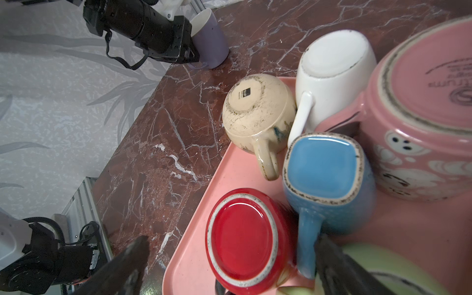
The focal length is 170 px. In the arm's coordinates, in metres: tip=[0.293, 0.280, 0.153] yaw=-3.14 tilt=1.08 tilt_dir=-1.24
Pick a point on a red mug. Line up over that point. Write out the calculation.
Red mug: pixel (251, 224)
Spot straight below the gripper: (263, 245)
Error right in the image ≈ -0.009 m
Error up in the image ≈ 0.015 m
Image right, in the arm's axes = (cos(yaw), sin(yaw)) = (cos(-3.14), sin(-3.14)) = (-1.000, -0.002)
Image up, in the arm's axes = (-sin(yaw), cos(yaw)) = (0.002, -1.000)
Move = error right × image right + error up × image up = -0.009 × (-1.000, -0.002) + 0.015 × (0.002, -1.000) = (0.009, -0.015) m
Goal = tip + move = (0.293, 0.280) + (0.009, -0.015) = (0.302, 0.265) m
Length of the move = √(0.009² + (-0.015)²) = 0.017 m
Lined up already (within 0.02 m)? 0.017 < 0.02, so yes
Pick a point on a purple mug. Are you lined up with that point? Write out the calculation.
Purple mug: pixel (209, 39)
Spot straight below the gripper: (263, 245)
Error right in the image ≈ -0.087 m
Error up in the image ≈ 0.380 m
Image right, in the arm's axes = (cos(yaw), sin(yaw)) = (cos(-3.14), sin(-3.14)) = (-1.000, -0.002)
Image up, in the arm's axes = (-sin(yaw), cos(yaw)) = (0.002, -1.000)
Move = error right × image right + error up × image up = -0.087 × (-1.000, -0.002) + 0.380 × (0.002, -1.000) = (0.088, -0.380) m
Goal = tip + move = (0.293, 0.280) + (0.088, -0.380) = (0.381, -0.100) m
Length of the move = √(0.088² + (-0.380)²) = 0.390 m
Lined up (within 0.02 m)? 0.390 ≥ 0.02, so no
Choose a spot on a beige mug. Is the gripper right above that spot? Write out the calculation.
Beige mug: pixel (259, 108)
Spot straight below the gripper: (263, 245)
Error right in the image ≈ 0.013 m (measured in the arm's xy plane; from this camera angle, the point appears left of the landing spot)
Error up in the image ≈ 0.128 m
Image right, in the arm's axes = (cos(yaw), sin(yaw)) = (cos(-3.14), sin(-3.14)) = (-1.000, -0.002)
Image up, in the arm's axes = (-sin(yaw), cos(yaw)) = (0.002, -1.000)
Move = error right × image right + error up × image up = 0.013 × (-1.000, -0.002) + 0.128 × (0.002, -1.000) = (-0.013, -0.128) m
Goal = tip + move = (0.293, 0.280) + (-0.013, -0.128) = (0.280, 0.152) m
Length of the move = √((-0.013)² + (-0.128)²) = 0.129 m
Lined up (within 0.02 m)? 0.129 ≥ 0.02, so no
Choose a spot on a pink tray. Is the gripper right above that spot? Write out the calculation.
Pink tray: pixel (423, 230)
Spot straight below the gripper: (263, 245)
Error right in the image ≈ 0.124 m
Error up in the image ≈ 0.010 m
Image right, in the arm's axes = (cos(yaw), sin(yaw)) = (cos(-3.14), sin(-3.14)) = (-1.000, -0.002)
Image up, in the arm's axes = (-sin(yaw), cos(yaw)) = (0.002, -1.000)
Move = error right × image right + error up × image up = 0.124 × (-1.000, -0.002) + 0.010 × (0.002, -1.000) = (-0.124, -0.010) m
Goal = tip + move = (0.293, 0.280) + (-0.124, -0.010) = (0.169, 0.270) m
Length of the move = √((-0.124)² + (-0.010)²) = 0.124 m
Lined up (within 0.02 m)? 0.124 ≥ 0.02, so no
